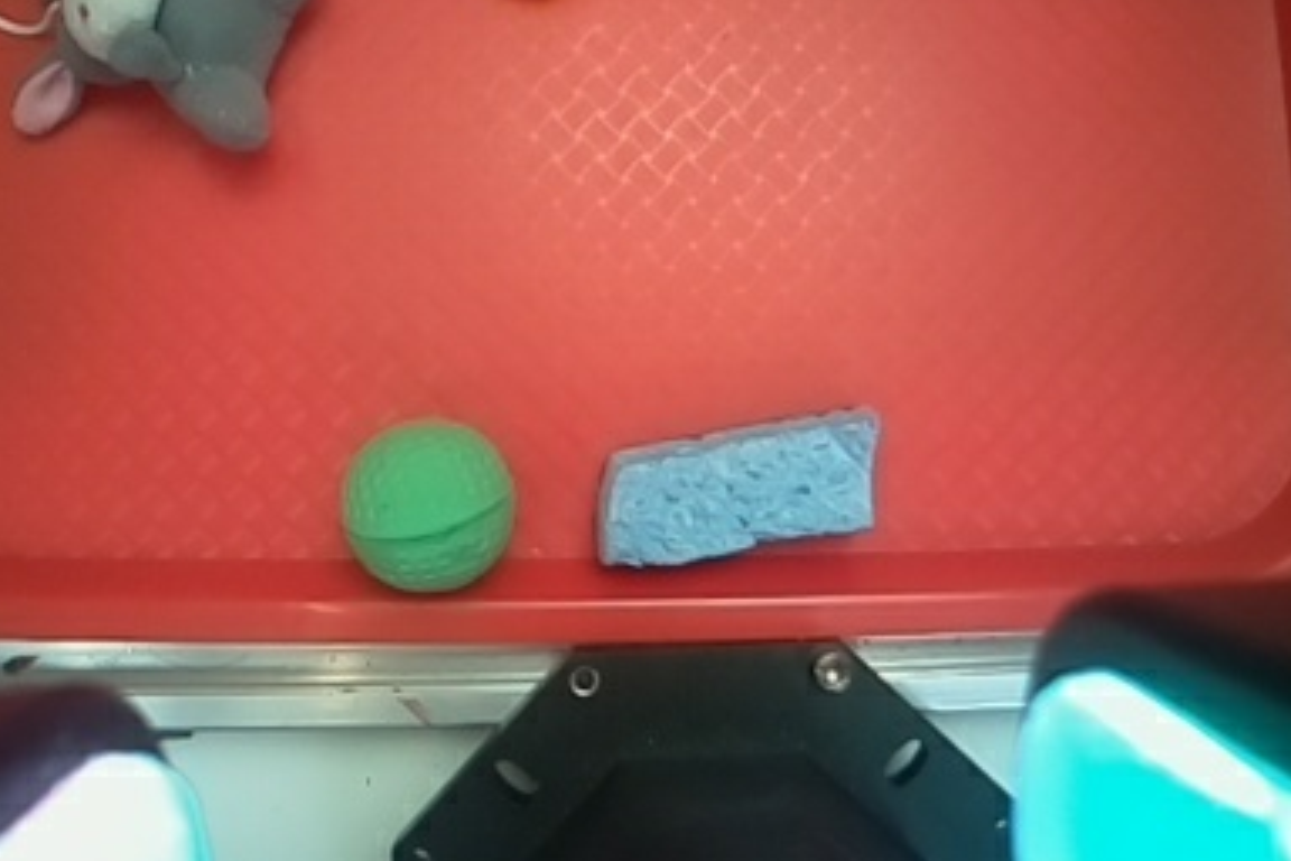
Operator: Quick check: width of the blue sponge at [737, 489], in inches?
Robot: 1.1 inches
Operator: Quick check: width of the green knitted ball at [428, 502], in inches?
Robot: 1.5 inches
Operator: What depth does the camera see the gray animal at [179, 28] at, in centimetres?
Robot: 25.5 centimetres
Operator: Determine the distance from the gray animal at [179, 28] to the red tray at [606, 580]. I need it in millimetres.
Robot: 164 millimetres
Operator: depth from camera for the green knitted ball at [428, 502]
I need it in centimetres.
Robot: 24.8 centimetres
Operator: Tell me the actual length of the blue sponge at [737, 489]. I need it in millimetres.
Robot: 66 millimetres
